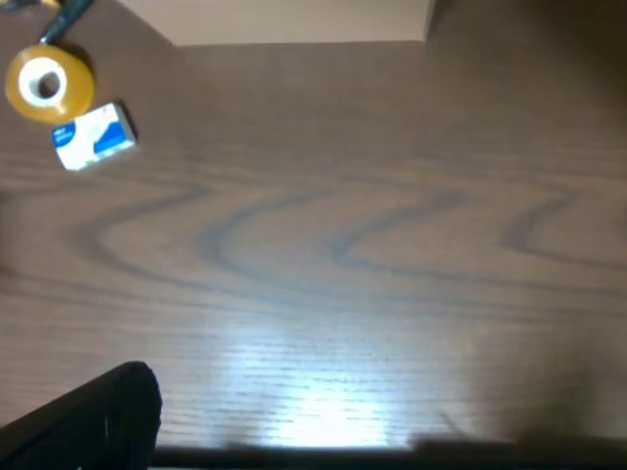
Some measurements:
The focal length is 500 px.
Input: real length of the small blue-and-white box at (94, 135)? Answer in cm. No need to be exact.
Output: 6 cm.
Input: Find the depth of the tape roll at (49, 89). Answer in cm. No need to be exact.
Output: I'd estimate 38 cm.
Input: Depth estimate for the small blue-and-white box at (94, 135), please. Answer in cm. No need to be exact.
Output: About 37 cm from the camera.
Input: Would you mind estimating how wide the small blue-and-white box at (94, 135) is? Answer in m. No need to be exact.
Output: It measures about 0.04 m.
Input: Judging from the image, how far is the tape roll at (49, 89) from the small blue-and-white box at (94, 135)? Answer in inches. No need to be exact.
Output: Close to 2 in.
